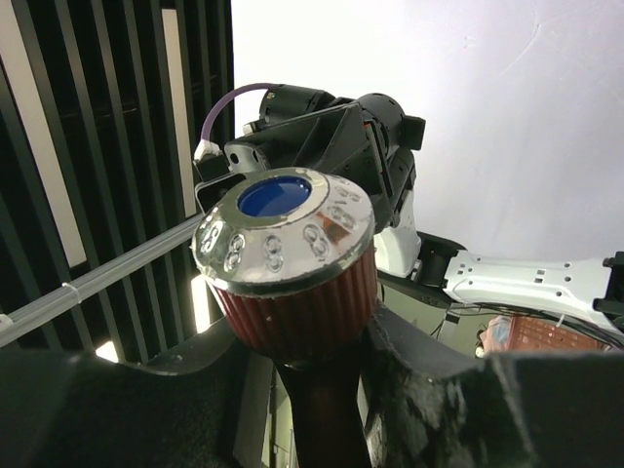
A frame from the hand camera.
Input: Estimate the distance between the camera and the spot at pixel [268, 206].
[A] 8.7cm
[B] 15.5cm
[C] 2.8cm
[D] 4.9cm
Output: A
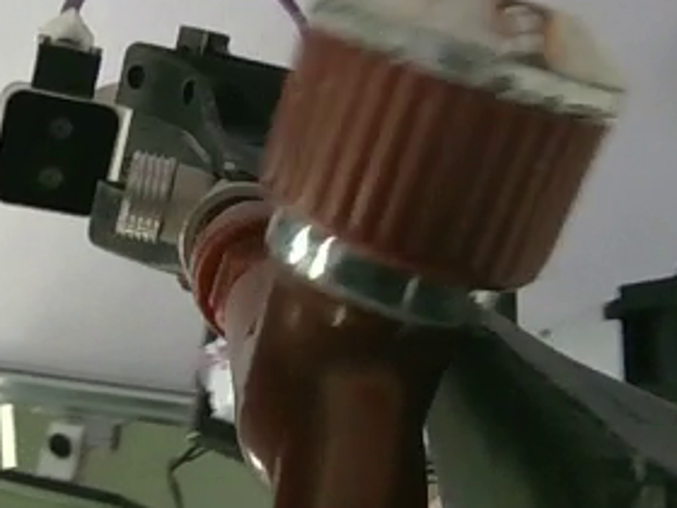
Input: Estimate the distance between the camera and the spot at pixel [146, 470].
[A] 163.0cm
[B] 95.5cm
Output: B
